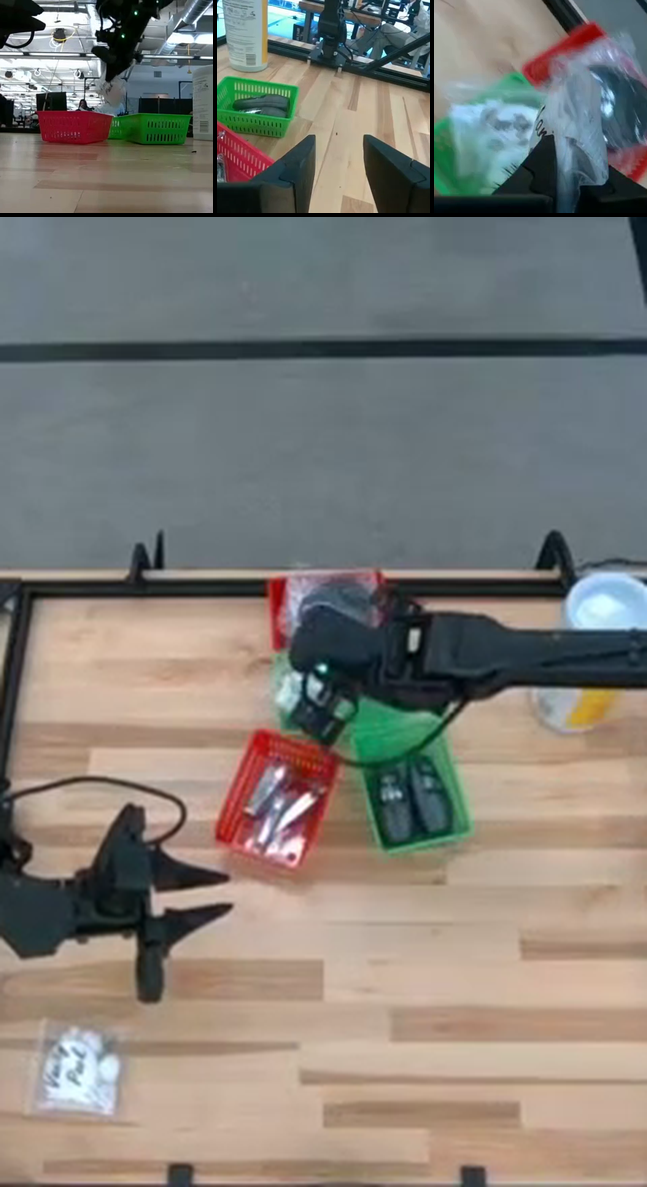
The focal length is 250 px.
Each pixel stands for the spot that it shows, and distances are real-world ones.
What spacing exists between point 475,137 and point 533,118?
0.050 m

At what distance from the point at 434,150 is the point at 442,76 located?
94 mm

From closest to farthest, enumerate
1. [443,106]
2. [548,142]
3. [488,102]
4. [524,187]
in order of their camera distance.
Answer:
[524,187] → [548,142] → [488,102] → [443,106]

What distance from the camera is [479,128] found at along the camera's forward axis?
19.9 cm

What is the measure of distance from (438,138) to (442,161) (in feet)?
0.109

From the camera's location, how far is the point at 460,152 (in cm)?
21.2

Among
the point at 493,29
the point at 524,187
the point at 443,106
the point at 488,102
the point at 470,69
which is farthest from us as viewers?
the point at 493,29

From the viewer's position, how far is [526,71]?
0.773 ft

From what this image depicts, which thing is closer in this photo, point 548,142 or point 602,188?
point 602,188

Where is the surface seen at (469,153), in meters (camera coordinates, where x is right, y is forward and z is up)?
(-0.062, 0.213, -0.041)

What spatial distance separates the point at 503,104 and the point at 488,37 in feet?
0.431

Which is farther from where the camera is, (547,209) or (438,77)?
(438,77)

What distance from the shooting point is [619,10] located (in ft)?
5.479

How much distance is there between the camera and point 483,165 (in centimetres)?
21.9

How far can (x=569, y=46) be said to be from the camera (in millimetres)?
268

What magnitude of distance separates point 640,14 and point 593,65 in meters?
1.700

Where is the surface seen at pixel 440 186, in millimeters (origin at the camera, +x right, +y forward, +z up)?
(-74, 181, -59)

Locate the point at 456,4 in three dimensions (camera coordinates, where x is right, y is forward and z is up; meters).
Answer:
(-0.104, 0.301, 0.126)

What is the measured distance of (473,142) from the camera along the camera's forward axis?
0.206 m

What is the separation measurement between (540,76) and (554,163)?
18.3 cm

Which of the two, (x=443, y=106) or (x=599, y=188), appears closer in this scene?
(x=599, y=188)

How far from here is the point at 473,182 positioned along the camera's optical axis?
0.226 meters

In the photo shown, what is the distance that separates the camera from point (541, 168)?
0.242 feet
